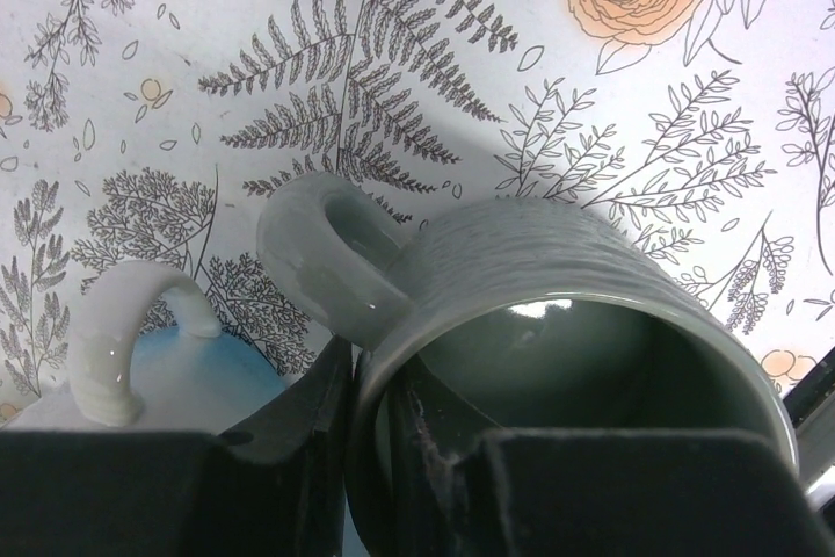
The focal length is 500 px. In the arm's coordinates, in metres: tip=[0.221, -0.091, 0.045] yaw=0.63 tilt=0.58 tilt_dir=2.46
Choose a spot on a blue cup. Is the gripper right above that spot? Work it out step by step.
Blue cup: at (213, 377)
Where the gripper would land: (390, 298)
Gap right in the image ≈ -0.055 m
Gap up in the image ≈ -0.018 m
Image right, in the arm's axes = (cos(yaw), sin(yaw)) = (cos(0.63), sin(0.63)) = (0.808, 0.589)
Image up, in the arm's axes = (-sin(yaw), cos(yaw)) = (-0.589, 0.808)
Move = gap right × image right + gap up × image up = -0.055 × (0.808, 0.589) + (-0.018) × (-0.589, 0.808) = (-0.034, -0.047) m
Goal = tip + move = (0.221, -0.091) + (-0.034, -0.047) = (0.187, -0.138) m
Distance to move = √((-0.034)² + (-0.047)²) = 0.058 m
Lined up (within 0.02 m)? 0.058 ≥ 0.02, so no
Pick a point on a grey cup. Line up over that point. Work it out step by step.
Grey cup: at (573, 279)
Where the gripper would land: (390, 298)
Gap right in the image ≈ 0.048 m
Gap up in the image ≈ 0.035 m
Image right, in the arm's axes = (cos(yaw), sin(yaw)) = (cos(0.63), sin(0.63)) = (0.808, 0.589)
Image up, in the arm's axes = (-sin(yaw), cos(yaw)) = (-0.589, 0.808)
Move = gap right × image right + gap up × image up = 0.048 × (0.808, 0.589) + 0.035 × (-0.589, 0.808) = (0.018, 0.057) m
Goal = tip + move = (0.221, -0.091) + (0.018, 0.057) = (0.239, -0.034) m
Distance to move = √(0.018² + 0.057²) = 0.060 m
Lined up before moving (within 0.02 m)? 0.060 ≥ 0.02, so no
